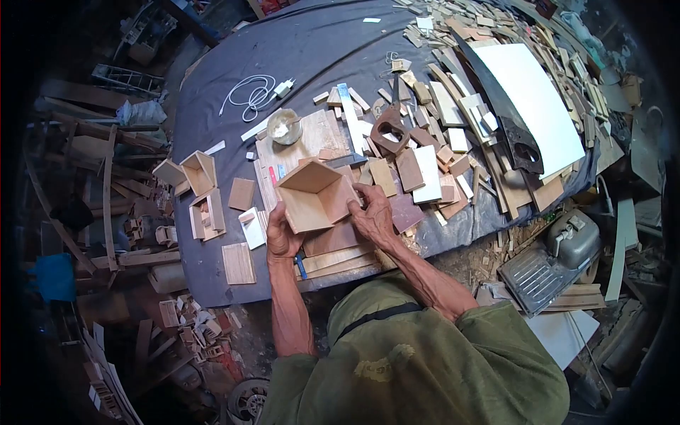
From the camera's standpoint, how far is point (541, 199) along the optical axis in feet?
1.380

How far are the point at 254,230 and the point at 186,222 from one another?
354 millimetres

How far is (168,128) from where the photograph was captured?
6.696 feet

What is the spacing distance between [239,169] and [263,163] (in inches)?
4.56

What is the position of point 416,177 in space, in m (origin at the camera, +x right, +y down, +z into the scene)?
(0.155, -0.074, 0.469)

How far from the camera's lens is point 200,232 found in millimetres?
613

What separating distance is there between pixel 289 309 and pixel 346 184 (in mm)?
281

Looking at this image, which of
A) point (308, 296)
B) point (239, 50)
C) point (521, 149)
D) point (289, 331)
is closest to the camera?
point (289, 331)

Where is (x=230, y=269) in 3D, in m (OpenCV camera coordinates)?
(-0.363, 0.182, 0.584)

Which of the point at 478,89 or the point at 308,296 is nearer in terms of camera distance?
the point at 478,89

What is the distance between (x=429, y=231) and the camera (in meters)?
0.513

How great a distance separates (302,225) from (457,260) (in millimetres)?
1147

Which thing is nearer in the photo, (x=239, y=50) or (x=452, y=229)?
(x=452, y=229)

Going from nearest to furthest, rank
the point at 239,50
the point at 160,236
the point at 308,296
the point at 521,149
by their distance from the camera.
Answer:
the point at 521,149, the point at 239,50, the point at 308,296, the point at 160,236

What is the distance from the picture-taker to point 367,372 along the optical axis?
217 mm

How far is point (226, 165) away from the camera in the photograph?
0.642m

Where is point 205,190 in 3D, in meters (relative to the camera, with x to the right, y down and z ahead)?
(-0.492, -0.071, 0.635)

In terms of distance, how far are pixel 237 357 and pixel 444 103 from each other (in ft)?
7.910

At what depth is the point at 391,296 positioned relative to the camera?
0.413m

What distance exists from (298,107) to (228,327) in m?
1.850

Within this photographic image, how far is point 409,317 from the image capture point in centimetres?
33.6

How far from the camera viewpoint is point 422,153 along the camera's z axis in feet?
1.591

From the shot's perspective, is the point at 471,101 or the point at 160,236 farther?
the point at 160,236
